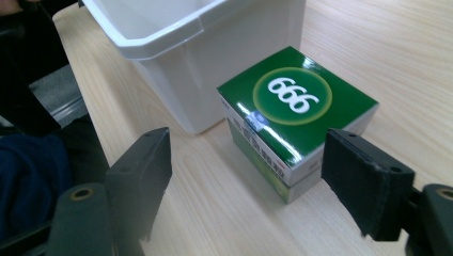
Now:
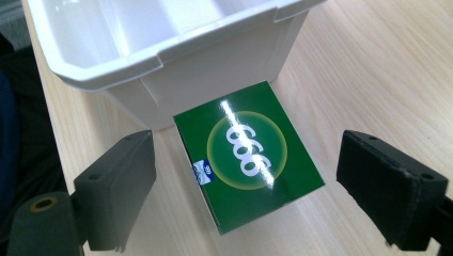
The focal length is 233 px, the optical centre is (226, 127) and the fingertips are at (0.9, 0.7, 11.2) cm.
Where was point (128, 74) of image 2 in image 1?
[178, 37]
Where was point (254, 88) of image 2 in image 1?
[283, 51]
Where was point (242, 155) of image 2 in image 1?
[288, 99]
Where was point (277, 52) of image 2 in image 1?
[291, 28]
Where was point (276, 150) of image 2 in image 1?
[319, 89]
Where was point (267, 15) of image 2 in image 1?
out of view
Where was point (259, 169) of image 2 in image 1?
[308, 105]
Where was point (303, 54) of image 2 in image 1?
[314, 46]
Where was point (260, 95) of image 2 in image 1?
[290, 55]
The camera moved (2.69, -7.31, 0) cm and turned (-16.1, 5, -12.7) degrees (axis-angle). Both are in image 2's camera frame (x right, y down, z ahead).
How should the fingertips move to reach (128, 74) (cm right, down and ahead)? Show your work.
In image 1: (178, 37)
Lens distortion: small
With the camera's turn undone = (178, 37) rotated by (16.1, -5, 12.7) degrees = (179, -66)
Disparity in y = -66 − 74 = -140 px
Pixels from centre = -66 − 127 = -193 px
Depth = (focal length × move down − pixels from centre × move ahead) / disparity = (233 × (-7.31) − (-193) × 0) / (-140) = (-1703.23 − 0) / (-140) = -1703.23 / (-140) = 12.2 cm
Right of the camera = (x − centre x) × depth / focal length = (128 − 226) × 12.2 / 233 = -5.1 cm
Down from the camera = (y − centre y) × depth / focal length = (74 − 127) × 12.2 / 233 = -2.8 cm
From the fingertips = (right, down, depth) − fingertips = (-5.1, -2.8, 12.2) − (0.9, 0.7, 11.2) = (-6.0, -3.5, 1.0) cm
Between the fingers? no
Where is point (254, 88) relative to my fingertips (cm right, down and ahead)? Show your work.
In image 1: (283, 51)
Lens distortion: small
With the camera's turn undone = (283, 51) rotated by (16.1, -5, 12.7) degrees = (293, -13)
Disparity in y = -13 − 88 = -101 px
Pixels from centre = -13 − 127 = -140 px
Depth = (focal length × move down − pixels from centre × move ahead) / disparity = (233 × (-7.31) − (-140) × 0) / (-101) = (-1703.23 − 0) / (-101) = -1703.23 / (-101) = 16.9 cm
Right of the camera = (x − centre x) × depth / focal length = (254 − 226) × 16.9 / 233 = 2.0 cm
Down from the camera = (y − centre y) × depth / focal length = (88 − 127) × 16.9 / 233 = -2.8 cm
From the fingertips = (right, down, depth) − fingertips = (2.0, -2.8, 16.9) − (0.9, 0.7, 11.2) = (1.1, -3.5, 5.7) cm
Between the fingers? no
